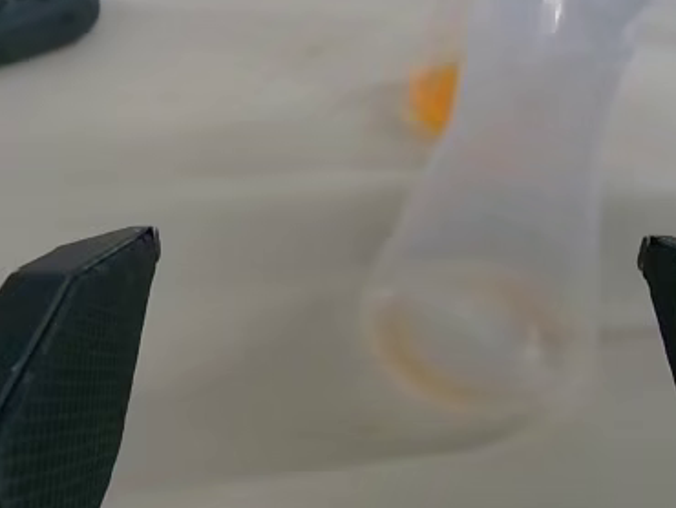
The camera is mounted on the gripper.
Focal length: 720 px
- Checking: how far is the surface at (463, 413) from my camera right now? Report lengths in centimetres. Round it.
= 24
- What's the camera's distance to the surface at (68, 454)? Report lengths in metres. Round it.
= 0.07
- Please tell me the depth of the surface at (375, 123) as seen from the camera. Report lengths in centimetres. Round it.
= 38
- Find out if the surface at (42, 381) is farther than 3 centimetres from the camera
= Yes.
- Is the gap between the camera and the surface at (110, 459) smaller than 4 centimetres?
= No.
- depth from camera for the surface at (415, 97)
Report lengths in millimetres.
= 405
